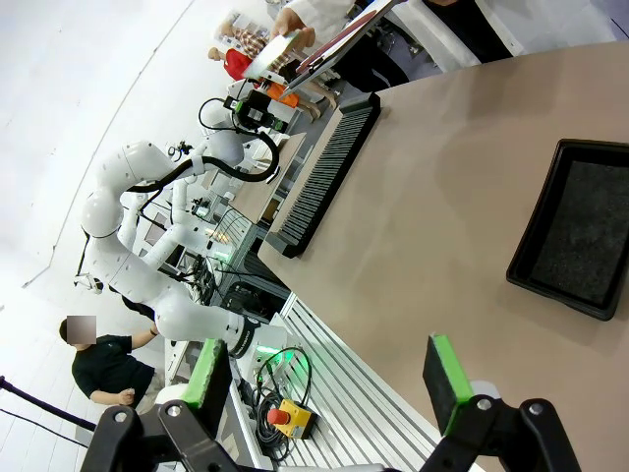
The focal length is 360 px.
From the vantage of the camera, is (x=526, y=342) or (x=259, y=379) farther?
(x=259, y=379)

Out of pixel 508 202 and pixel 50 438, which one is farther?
pixel 50 438

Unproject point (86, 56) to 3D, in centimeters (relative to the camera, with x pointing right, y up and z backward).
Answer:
(-329.2, 267.8, -382.3)

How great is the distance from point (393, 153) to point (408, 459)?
59.8cm

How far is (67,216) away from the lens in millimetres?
4331

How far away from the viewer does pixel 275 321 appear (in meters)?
1.156

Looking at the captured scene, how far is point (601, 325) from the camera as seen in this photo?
25.1 cm

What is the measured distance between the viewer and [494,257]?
15.91 inches

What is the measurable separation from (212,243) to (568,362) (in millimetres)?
1969

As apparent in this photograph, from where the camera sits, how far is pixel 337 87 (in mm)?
4273

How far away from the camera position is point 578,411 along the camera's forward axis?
232 mm

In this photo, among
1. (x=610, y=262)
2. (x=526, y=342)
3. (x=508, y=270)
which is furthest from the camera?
(x=508, y=270)

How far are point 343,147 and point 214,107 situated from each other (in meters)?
0.347

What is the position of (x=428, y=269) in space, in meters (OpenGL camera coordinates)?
(0.162, -0.039, -0.497)

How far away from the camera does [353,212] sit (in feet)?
2.494

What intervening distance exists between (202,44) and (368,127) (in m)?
4.680

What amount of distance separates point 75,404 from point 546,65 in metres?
3.754

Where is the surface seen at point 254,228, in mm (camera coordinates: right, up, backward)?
(-352, 82, -1986)

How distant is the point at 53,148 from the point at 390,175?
17.433 feet

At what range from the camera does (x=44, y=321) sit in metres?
3.208

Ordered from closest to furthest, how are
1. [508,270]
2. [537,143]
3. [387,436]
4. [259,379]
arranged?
[508,270] → [537,143] → [387,436] → [259,379]

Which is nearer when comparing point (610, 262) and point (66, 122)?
point (610, 262)

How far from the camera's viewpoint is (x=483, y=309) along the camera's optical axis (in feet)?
1.270
